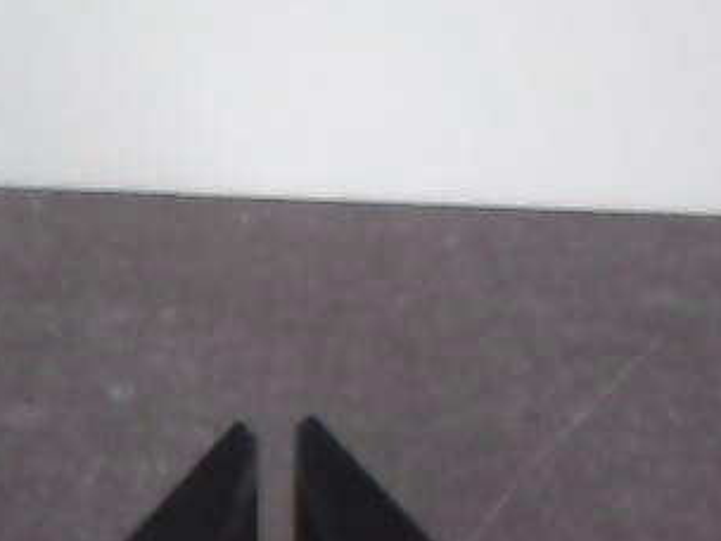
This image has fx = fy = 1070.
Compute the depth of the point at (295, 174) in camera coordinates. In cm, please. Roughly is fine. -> 73
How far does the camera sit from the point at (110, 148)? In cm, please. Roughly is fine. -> 71
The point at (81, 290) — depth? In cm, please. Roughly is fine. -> 58
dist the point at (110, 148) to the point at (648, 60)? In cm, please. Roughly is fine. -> 36
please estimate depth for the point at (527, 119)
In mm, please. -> 731
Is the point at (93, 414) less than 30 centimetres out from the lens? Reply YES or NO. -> NO.
